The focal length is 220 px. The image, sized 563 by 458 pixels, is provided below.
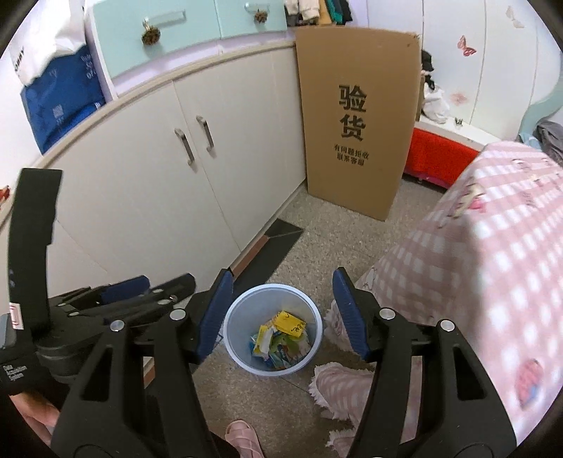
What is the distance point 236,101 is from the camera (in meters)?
0.560

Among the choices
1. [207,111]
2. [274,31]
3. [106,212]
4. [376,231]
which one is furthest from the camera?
[376,231]

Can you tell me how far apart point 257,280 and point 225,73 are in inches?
29.55

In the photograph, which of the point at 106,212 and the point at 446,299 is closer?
the point at 446,299

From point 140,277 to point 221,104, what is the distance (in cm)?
50.1

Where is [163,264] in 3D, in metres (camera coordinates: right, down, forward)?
(-0.338, 0.135, 0.540)

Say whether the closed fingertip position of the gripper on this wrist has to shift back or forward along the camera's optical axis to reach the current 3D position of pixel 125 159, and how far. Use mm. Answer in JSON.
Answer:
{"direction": "forward", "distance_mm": 229}

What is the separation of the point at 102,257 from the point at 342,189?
963mm

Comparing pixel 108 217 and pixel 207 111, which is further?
pixel 207 111

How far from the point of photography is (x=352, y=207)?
102.5 centimetres

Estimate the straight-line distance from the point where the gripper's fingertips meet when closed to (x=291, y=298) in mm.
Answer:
476

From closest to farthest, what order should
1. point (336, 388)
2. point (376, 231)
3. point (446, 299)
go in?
point (446, 299)
point (336, 388)
point (376, 231)

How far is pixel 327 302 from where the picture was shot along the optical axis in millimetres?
755

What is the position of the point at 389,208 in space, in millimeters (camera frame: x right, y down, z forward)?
(490, -39, 911)

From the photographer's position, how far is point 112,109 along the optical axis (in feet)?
0.943

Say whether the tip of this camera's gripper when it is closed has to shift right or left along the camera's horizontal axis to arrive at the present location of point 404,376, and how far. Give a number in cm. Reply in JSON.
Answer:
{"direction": "right", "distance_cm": 3.5}

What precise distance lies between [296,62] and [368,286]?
32.17 inches

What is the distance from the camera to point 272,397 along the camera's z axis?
53.3 centimetres

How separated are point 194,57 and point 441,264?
71.4cm

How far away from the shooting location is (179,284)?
5.75 inches

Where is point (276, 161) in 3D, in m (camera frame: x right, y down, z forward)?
(-0.024, -0.220, 0.848)

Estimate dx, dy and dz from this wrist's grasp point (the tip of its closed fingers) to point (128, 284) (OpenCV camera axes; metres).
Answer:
(-0.146, 0.028, 0.030)

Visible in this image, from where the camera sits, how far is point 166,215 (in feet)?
1.658

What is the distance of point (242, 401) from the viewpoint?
0.527m

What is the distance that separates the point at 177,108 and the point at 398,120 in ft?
2.254

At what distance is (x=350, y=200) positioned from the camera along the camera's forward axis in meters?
1.009

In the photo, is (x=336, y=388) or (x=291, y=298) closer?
(x=336, y=388)
